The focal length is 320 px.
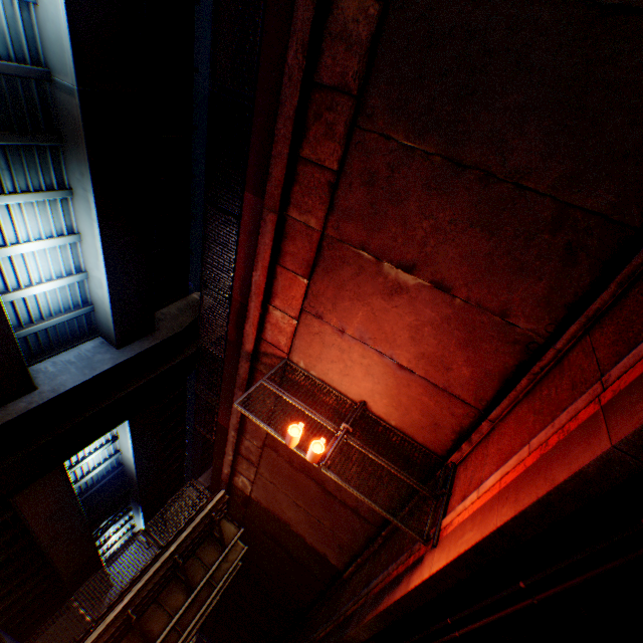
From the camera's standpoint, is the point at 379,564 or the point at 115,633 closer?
the point at 379,564

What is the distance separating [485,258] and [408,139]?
2.38 meters

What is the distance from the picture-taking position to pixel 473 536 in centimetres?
477

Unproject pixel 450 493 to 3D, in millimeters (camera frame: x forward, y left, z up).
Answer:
(6699, -2690, -3590)

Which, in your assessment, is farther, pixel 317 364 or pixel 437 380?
pixel 317 364

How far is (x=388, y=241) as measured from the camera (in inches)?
244

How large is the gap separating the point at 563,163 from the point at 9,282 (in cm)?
1634

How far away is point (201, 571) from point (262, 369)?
10.4m

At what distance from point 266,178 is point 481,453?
727 centimetres

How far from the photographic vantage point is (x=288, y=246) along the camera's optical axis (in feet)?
24.2

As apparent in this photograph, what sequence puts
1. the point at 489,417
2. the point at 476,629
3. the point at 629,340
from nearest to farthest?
the point at 629,340 → the point at 476,629 → the point at 489,417

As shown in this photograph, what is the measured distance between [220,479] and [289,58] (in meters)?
15.8

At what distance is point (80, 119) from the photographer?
9883 millimetres

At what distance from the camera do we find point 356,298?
7098 millimetres

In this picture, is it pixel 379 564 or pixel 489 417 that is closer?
pixel 489 417

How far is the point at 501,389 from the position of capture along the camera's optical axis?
6297 millimetres

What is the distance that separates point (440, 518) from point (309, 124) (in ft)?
26.1

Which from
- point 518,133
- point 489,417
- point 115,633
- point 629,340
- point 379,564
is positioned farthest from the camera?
point 115,633

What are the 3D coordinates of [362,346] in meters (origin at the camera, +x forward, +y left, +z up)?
(7.55, -0.96, -0.58)

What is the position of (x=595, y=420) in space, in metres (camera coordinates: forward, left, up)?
(3.60, -3.07, -1.11)

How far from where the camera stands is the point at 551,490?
3.72 metres

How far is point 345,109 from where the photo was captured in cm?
557

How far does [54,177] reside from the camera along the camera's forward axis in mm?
11242
